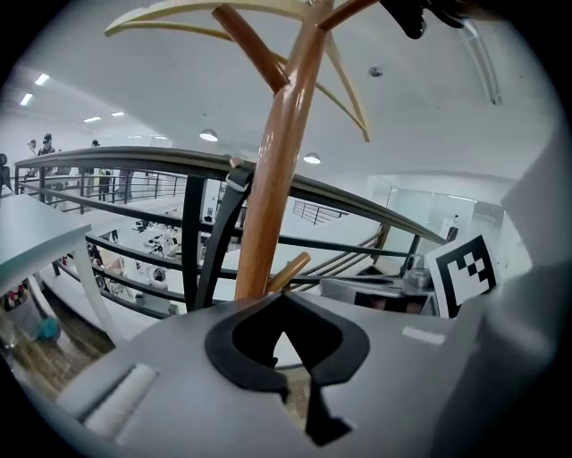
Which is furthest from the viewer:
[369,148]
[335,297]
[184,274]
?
[369,148]

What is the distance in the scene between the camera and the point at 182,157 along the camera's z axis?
1.097 feet

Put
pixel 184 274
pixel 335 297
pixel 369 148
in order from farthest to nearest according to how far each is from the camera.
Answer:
pixel 369 148 → pixel 184 274 → pixel 335 297

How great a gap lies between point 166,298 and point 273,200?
69.4 cm

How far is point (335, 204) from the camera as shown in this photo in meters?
0.503

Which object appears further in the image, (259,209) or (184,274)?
(184,274)

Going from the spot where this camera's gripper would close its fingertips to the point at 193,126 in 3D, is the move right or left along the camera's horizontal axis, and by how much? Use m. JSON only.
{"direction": "left", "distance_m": 2.753}

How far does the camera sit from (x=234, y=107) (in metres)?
2.666

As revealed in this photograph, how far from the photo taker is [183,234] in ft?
1.333

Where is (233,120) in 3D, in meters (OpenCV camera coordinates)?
(-1.388, -3.023, 3.155)

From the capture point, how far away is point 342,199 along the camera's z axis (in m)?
0.498

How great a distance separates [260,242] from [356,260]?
9.377 ft

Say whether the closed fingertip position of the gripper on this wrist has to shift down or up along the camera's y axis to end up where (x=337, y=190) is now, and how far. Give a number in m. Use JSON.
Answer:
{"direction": "up", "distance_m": 0.187}

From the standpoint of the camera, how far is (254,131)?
3673 millimetres

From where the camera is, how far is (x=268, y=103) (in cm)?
251.7

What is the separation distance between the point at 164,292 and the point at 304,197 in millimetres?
723

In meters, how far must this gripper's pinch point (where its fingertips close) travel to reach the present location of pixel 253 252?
0.046

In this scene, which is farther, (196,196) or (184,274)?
(184,274)

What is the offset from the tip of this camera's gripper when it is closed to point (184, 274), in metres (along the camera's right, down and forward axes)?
(-0.390, 0.136, 0.333)

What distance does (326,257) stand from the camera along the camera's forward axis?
2422mm

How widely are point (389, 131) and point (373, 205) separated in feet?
9.922

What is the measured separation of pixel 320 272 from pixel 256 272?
250.9cm

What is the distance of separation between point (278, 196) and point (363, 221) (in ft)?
9.554

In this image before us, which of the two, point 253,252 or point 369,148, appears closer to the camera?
point 253,252

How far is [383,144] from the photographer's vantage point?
2.295m

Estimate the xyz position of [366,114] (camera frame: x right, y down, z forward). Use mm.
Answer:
(1806, -2394, 2103)

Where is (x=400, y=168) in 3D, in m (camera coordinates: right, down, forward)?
(2.427, -1.175, 2.114)
